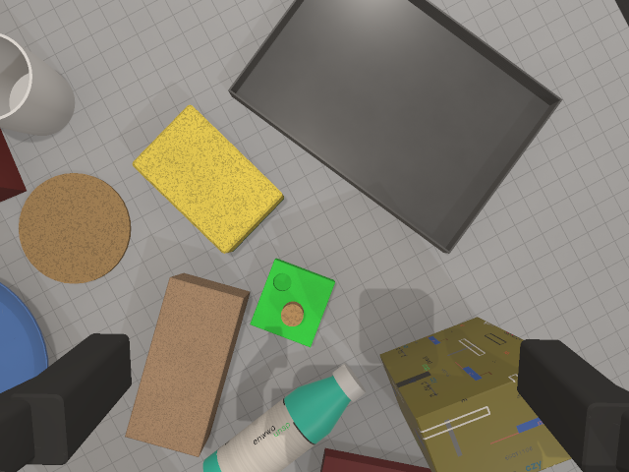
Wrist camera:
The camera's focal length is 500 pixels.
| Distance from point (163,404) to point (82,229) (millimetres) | 171 |
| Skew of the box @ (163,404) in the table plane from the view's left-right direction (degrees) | 74 |
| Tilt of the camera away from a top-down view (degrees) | 0 |
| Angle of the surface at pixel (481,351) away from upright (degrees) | 0 |
